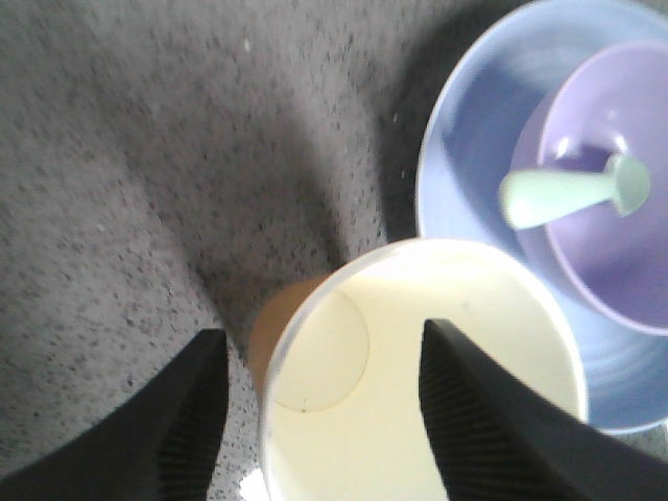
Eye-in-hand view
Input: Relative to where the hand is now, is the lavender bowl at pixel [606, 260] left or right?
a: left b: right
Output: b
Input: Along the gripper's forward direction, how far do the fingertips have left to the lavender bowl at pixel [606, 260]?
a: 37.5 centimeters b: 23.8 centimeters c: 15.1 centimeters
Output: c
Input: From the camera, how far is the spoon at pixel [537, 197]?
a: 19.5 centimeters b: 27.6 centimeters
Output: a
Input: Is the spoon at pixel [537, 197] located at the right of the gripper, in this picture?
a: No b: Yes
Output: b
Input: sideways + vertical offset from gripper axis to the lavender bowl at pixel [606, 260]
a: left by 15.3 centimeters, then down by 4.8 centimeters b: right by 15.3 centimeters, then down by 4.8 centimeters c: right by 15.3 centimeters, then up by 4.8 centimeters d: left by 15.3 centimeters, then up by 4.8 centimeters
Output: b
